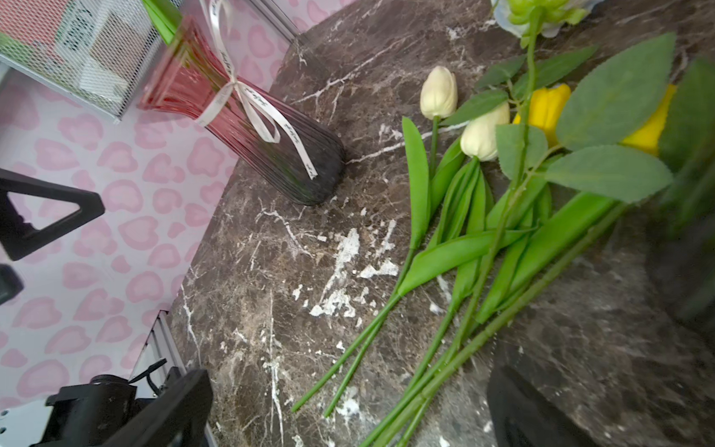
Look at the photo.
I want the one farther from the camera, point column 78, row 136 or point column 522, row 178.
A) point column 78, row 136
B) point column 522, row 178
A) point column 78, row 136
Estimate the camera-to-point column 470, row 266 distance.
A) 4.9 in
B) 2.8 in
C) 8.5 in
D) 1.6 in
C) 8.5 in
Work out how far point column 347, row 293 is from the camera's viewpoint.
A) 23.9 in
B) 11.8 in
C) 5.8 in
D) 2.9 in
B) 11.8 in
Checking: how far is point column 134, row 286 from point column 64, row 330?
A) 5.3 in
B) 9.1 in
A) 5.3 in
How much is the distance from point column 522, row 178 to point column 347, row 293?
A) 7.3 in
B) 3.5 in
A) 7.3 in
